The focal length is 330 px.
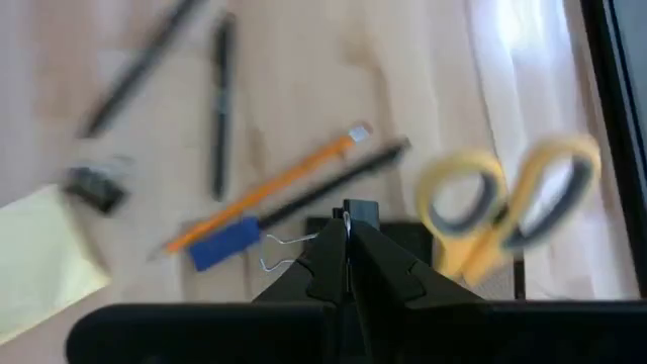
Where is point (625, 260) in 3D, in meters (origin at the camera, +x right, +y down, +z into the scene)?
(0.287, 0.074, 0.309)

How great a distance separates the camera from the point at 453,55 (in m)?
0.294

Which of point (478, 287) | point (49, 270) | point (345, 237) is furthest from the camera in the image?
point (478, 287)

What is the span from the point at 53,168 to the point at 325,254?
226 mm

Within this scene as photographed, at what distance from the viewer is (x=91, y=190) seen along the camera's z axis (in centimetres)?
21.8

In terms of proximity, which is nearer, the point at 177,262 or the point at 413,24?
the point at 177,262

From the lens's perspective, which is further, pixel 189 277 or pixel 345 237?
pixel 189 277

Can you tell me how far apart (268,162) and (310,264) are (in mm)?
181

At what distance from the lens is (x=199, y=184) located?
0.234m

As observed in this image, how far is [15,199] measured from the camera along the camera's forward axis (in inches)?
8.19

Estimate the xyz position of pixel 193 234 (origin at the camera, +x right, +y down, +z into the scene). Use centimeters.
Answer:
(-9.0, 3.6, 22.9)

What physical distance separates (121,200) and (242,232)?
0.273ft

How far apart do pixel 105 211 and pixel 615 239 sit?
43.4 centimetres

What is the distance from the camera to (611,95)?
1.065 feet

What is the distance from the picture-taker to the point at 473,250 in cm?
22.7

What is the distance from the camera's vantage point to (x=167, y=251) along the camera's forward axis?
0.736 feet

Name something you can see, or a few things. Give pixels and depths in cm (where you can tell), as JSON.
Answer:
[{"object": "small dark clip", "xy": [361, 211]}, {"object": "orange pencil", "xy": [269, 187], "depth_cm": 24.5}, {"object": "black pen", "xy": [339, 182], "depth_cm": 25.7}]

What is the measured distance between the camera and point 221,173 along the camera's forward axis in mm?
238
